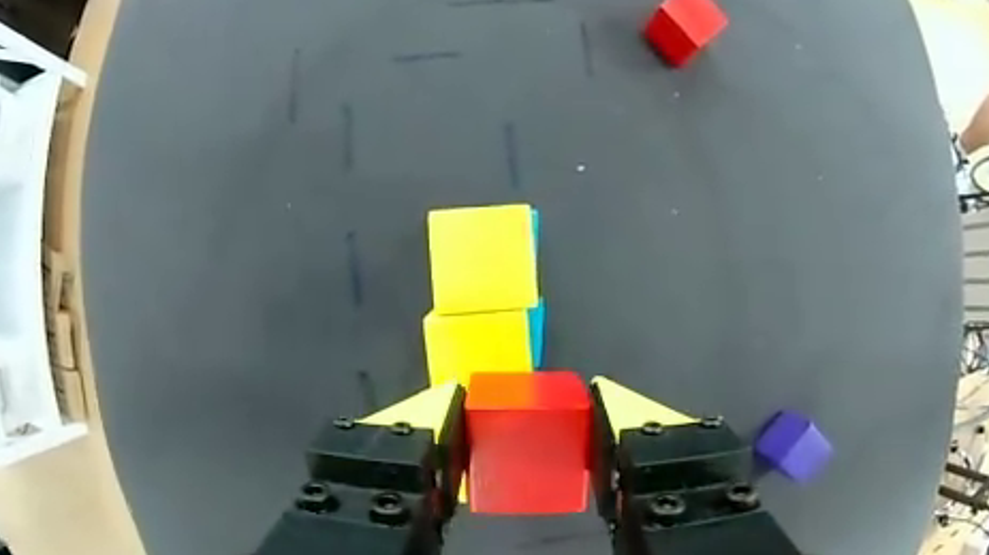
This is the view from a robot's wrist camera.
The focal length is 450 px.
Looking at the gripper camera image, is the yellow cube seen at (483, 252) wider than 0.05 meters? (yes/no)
no
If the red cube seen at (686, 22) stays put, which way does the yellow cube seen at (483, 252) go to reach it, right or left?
right
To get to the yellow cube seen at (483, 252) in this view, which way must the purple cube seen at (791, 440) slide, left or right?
left
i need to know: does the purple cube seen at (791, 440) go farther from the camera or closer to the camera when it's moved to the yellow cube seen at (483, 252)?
closer
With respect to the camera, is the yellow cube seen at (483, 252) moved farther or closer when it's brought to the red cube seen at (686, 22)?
farther
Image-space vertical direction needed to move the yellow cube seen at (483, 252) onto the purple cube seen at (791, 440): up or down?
down
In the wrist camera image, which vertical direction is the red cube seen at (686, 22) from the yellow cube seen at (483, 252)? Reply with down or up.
up
